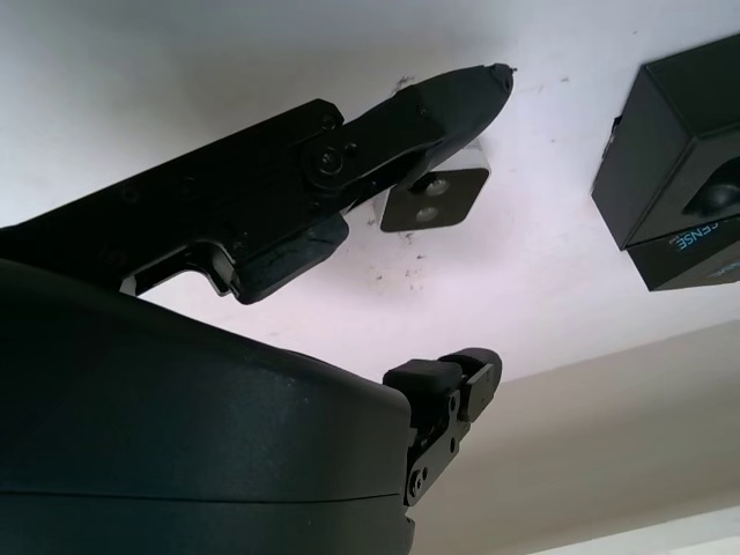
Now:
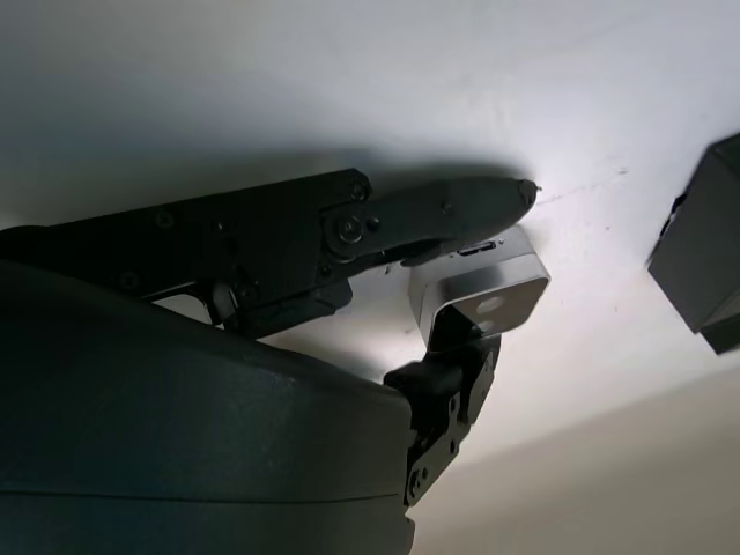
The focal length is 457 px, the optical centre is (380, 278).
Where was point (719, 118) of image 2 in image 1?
[651, 37]
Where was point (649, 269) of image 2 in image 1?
[592, 195]
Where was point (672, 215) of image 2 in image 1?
[611, 136]
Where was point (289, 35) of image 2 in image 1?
out of view
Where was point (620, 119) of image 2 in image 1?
[561, 20]
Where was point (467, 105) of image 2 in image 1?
out of view
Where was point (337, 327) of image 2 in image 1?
hidden
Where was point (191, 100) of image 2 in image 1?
out of view
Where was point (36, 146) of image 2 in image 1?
out of view
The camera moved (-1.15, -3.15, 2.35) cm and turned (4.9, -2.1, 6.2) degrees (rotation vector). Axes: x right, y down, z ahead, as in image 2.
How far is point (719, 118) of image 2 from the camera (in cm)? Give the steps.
Match in image 1: (651, 37)
Lens distortion: small
With the camera's turn undone = (651, 37) rotated by (-4.9, 2.1, -6.2) degrees = (637, 53)
Shift in x = 637 - 719 = -82 px
Pixels from centre = 637 - 380 = 257 px
Depth = (focal length · move right - pixels from centre · move ahead) / shift = (457 · (-1.15) - 257 · 2.35) / (-82) = (-525.55 - 603.95) / (-82) = -1129.5 / (-82) = 13.8 cm
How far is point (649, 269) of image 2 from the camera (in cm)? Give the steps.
Match in image 1: (592, 195)
Lens distortion: small
With the camera's turn undone = (592, 195) rotated by (-4.9, 2.1, -6.2) degrees = (601, 210)
Shift in y = 210 - 269 = -59 px
Pixels from centre = 210 - 278 = -68 px
Depth = (focal length · move down - pixels from centre · move ahead) / shift = (457 · (-3.15) - (-68) · 2.35) / (-59) = (-1439.55 - (-159.8)) / (-59) = -1279.75 / (-59) = 21.7 cm
